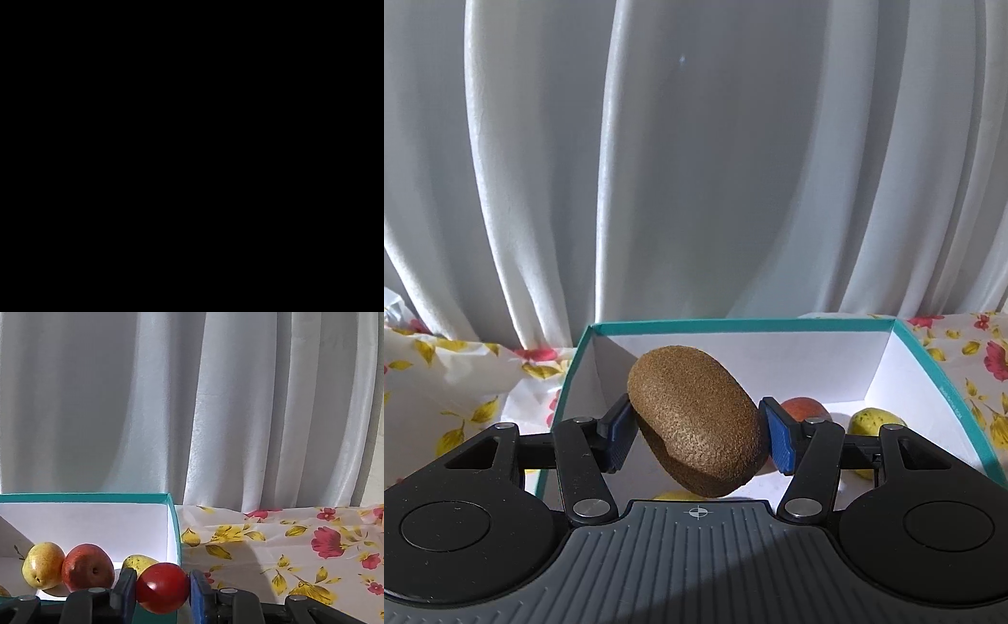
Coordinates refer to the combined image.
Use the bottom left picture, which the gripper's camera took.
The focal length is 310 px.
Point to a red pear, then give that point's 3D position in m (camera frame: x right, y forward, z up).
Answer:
(86, 568), at (-0.122, 0.341, -0.115)

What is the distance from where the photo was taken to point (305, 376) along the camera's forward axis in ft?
1.806

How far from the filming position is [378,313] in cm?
51.5

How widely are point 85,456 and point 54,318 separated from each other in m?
0.242

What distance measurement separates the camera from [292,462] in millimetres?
617

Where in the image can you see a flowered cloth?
[326, 563]

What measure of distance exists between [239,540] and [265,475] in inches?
6.51

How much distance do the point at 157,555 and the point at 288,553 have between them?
208mm

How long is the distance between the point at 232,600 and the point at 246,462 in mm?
507

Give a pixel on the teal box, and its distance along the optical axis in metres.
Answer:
[89, 496], 0.403 metres

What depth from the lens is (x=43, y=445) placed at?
1.621 feet

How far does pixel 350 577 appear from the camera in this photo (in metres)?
0.416

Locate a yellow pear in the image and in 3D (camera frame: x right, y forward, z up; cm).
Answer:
(43, 563), at (-18.2, 34.6, -11.5)

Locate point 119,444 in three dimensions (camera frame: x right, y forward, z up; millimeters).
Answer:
(-125, 543, 43)

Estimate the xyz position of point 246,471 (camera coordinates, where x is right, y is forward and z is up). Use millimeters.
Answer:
(103, 594, -6)

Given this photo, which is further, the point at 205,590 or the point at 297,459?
the point at 297,459

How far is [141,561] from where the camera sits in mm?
346

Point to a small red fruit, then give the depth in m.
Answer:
[161,588], 0.122 m

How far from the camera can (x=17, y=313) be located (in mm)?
388

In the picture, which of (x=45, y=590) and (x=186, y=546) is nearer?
(x=45, y=590)

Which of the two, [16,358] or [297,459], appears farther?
[297,459]

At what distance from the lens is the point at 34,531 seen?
16.13 inches
